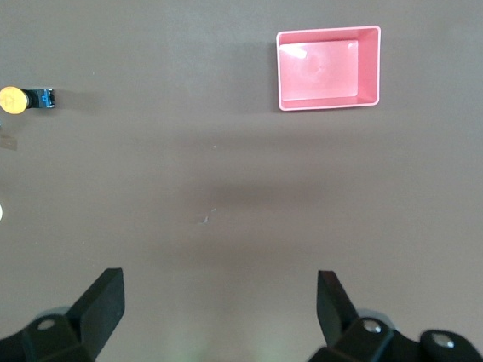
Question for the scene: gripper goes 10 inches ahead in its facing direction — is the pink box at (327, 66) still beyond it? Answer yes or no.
yes
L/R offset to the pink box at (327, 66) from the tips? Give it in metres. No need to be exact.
right: 0.15
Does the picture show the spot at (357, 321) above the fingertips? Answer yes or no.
no
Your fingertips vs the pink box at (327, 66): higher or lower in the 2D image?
lower
